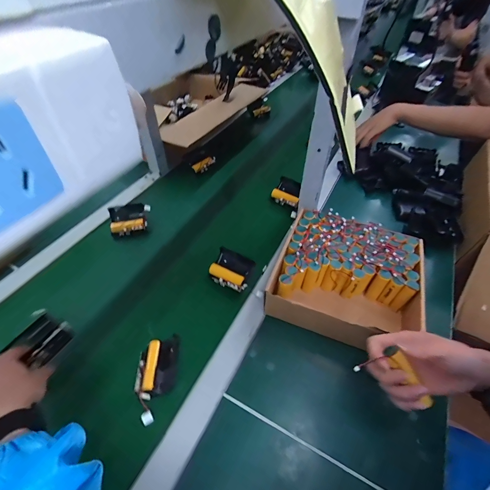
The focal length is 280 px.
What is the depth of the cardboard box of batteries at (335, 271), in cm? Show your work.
Opposite edges: (271, 271), (425, 324)
Real span ~ 29.4 cm
Span in the image = sqrt((425 - 271)**2 + (324 - 271)**2) = 163 px
Distance = focal length * real span / span in the image = 280 * 29.4 / 163 = 50.5 cm
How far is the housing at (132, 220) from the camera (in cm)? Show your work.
Opposite edges: (107, 209), (150, 209)
Real span ~ 9.9 cm
Span in the image = 150 - 107 = 43 px
Distance = focal length * real span / span in the image = 280 * 9.9 / 43 = 64.5 cm
